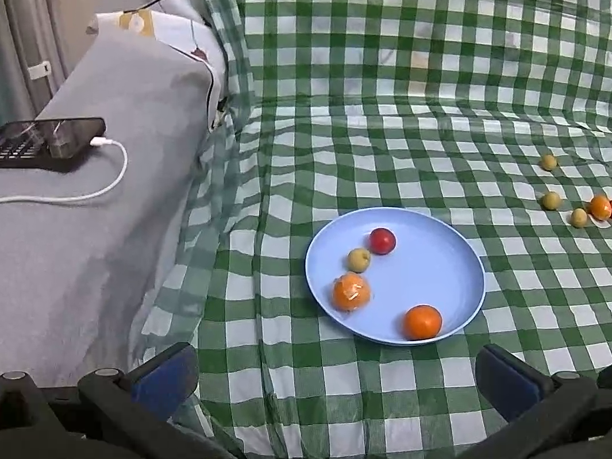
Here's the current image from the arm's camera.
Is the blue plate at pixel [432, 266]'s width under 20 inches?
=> yes
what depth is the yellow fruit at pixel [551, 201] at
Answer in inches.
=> Roughly 22.6 inches from the viewpoint.
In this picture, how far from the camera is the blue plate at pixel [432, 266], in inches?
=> It's about 19.1 inches away.
